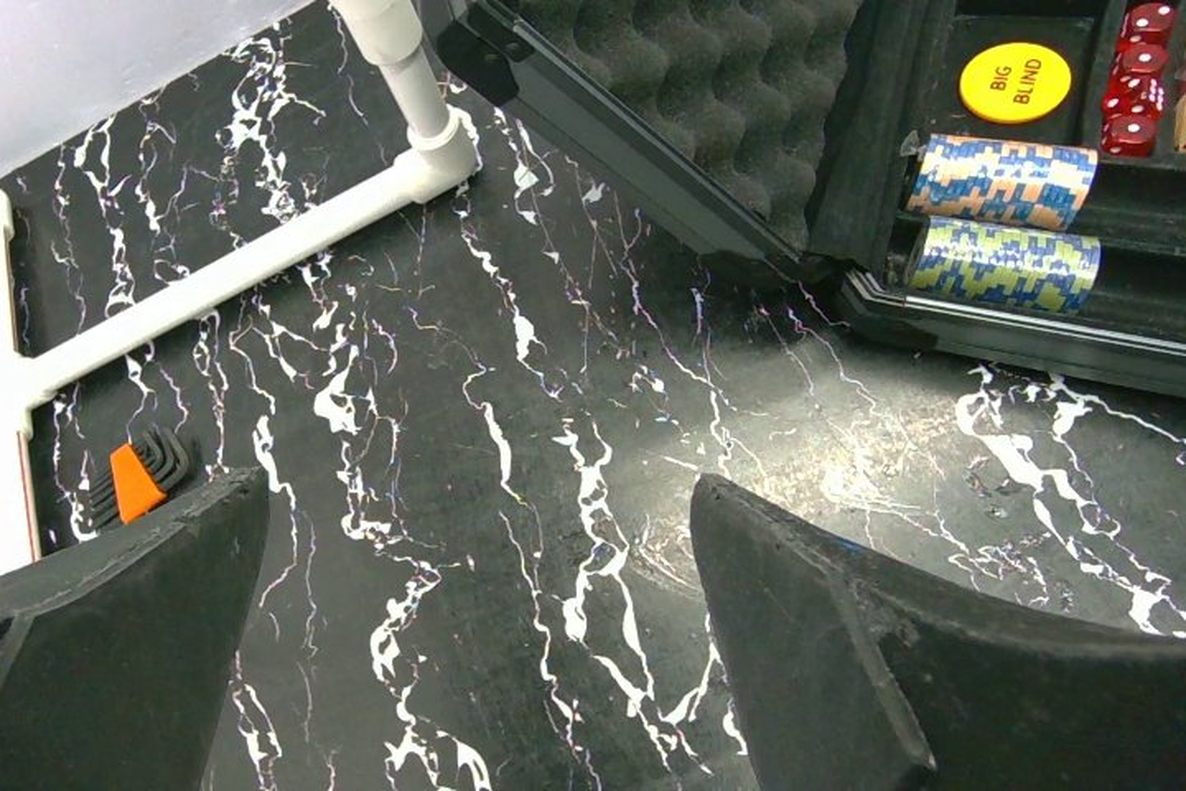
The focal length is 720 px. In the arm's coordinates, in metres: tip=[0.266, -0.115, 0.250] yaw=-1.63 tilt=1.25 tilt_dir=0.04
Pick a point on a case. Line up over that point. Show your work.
Case: pixel (750, 111)
Going straight down, the gripper lands at: (613, 593)
Error right in the image ≈ 0.085 m
Error up in the image ≈ 0.199 m
Image right, in the arm's axes = (cos(yaw), sin(yaw)) = (cos(-1.63), sin(-1.63)) = (-0.059, -0.998)
Image up, in the arm's axes = (-sin(yaw), cos(yaw)) = (0.998, -0.059)
Move = error right × image right + error up × image up = 0.085 × (-0.059, -0.998) + 0.199 × (0.998, -0.059) = (0.194, -0.097) m
Goal = tip + move = (0.266, -0.115) + (0.194, -0.097) = (0.460, -0.212) m
Distance to move = √(0.194² + (-0.097)²) = 0.217 m
Lined up already (within 0.02 m)? 0.217 ≥ 0.02, so no
